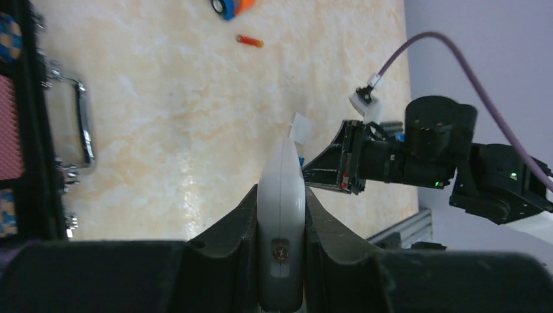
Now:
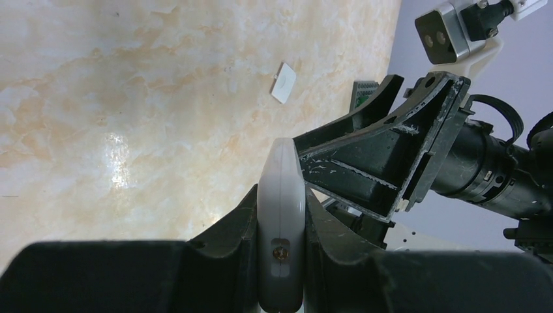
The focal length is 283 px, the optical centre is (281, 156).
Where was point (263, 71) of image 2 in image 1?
[278, 120]
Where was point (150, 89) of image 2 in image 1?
[194, 138]
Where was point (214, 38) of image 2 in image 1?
[236, 101]
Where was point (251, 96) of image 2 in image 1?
[271, 139]
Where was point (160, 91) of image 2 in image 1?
[200, 139]
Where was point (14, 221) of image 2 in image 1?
[112, 224]
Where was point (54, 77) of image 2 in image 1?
[136, 134]
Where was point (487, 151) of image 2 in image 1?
moved
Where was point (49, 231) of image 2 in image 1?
[131, 234]
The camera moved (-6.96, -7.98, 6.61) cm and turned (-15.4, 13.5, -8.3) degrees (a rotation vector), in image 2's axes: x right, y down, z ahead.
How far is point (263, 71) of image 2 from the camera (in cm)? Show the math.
In image 1: (278, 120)
Lens distortion: small
Without the rotation = (278, 120) rotated by (15.4, -13.5, 8.3) degrees = (219, 30)
Disparity in x = 219 - 263 = -44 px
Pixels from centre = 219 - 281 = -62 px
Depth = (focal length × move right - pixels from centre × move ahead) / disparity = (283 × (-6.96) - (-62) × 6.61) / (-44) = (-1969.68 - (-409.82)) / (-44) = -1559.86 / (-44) = 35.5 cm
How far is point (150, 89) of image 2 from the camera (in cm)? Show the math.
In image 1: (194, 138)
Lens distortion: small
Without the rotation = (194, 138) rotated by (15.4, -13.5, 8.3) degrees = (115, 31)
Disparity in y = 31 - 89 = -58 px
Pixels from centre = 31 - 156 = -125 px
Depth = (focal length × move down - pixels from centre × move ahead) / disparity = (283 × (-7.98) - (-125) × 6.61) / (-58) = (-2258.34 - (-826.25)) / (-58) = -1432.09 / (-58) = 24.7 cm
